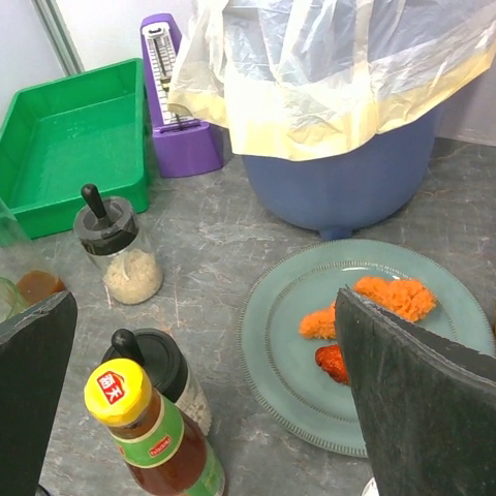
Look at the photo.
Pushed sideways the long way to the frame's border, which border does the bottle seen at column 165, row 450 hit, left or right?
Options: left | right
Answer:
right
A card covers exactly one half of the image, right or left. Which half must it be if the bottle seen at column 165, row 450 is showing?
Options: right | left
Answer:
right
